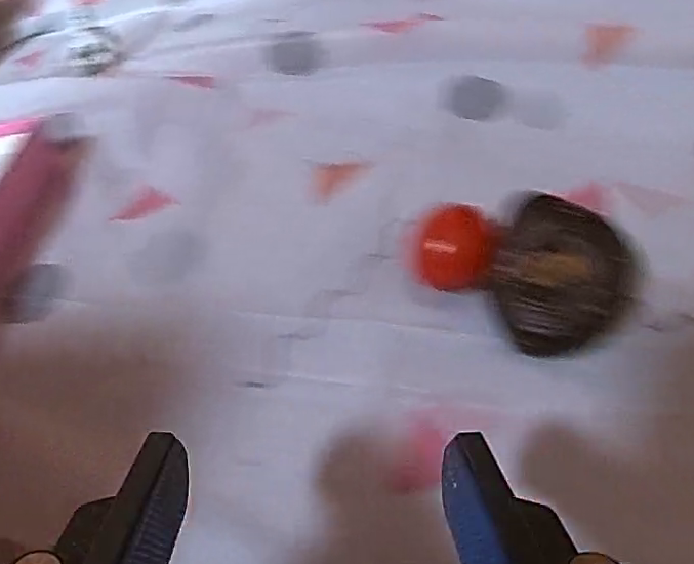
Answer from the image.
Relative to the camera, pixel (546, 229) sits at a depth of 18.4 cm.
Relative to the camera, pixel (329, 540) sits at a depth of 14.9 cm.
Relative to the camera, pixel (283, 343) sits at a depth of 19.9 cm.
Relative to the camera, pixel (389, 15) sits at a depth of 35.6 cm.
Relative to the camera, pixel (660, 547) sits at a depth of 13.5 cm.
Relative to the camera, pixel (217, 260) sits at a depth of 22.9 cm.
